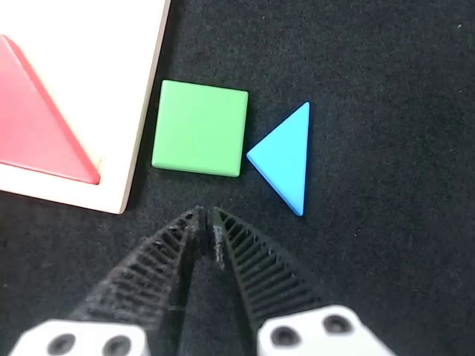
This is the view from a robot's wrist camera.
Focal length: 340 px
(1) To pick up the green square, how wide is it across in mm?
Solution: about 36 millimetres
